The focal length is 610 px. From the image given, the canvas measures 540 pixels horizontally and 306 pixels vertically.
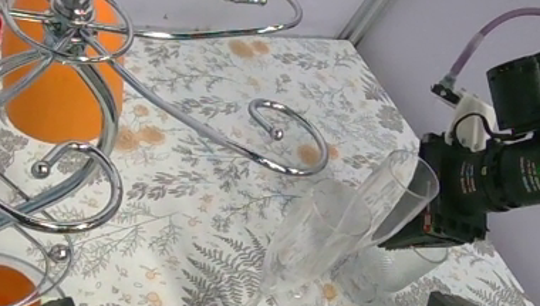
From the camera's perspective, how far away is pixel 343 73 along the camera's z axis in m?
1.01

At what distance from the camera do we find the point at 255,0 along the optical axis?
0.91 m

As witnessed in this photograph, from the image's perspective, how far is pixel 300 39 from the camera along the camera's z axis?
104.6 centimetres

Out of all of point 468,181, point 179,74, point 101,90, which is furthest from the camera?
point 179,74

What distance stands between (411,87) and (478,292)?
37.1 centimetres

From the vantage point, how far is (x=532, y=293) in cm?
87.5

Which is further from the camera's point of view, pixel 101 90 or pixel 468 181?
pixel 468 181

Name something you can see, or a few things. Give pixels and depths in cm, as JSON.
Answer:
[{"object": "rack", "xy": [70, 41], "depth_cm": 27.7}]

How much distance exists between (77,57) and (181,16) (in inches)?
24.39

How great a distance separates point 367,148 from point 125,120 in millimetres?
363

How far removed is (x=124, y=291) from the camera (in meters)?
0.56

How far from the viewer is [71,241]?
1.857ft

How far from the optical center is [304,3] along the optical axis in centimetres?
99.2

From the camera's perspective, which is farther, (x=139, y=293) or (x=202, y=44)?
(x=202, y=44)

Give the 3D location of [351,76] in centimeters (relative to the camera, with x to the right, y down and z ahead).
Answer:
(13.2, -12.1, 101.8)

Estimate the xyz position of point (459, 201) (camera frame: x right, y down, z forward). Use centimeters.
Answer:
(17.2, 4.5, 55.8)

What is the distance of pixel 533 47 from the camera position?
2.857ft

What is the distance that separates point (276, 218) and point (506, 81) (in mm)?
308
